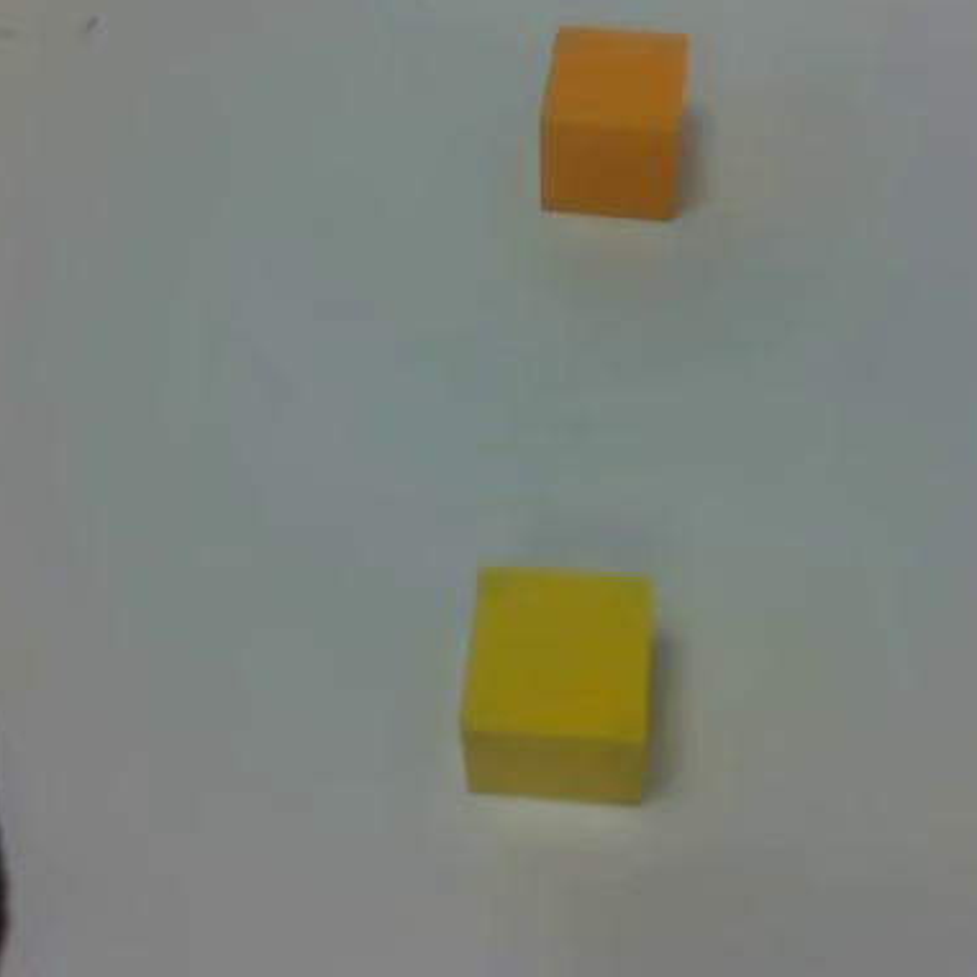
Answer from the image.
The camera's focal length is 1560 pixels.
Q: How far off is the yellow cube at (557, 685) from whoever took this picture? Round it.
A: 29 centimeters.
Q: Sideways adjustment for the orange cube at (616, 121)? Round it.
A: 4 centimeters right.
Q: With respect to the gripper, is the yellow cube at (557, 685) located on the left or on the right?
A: Right.
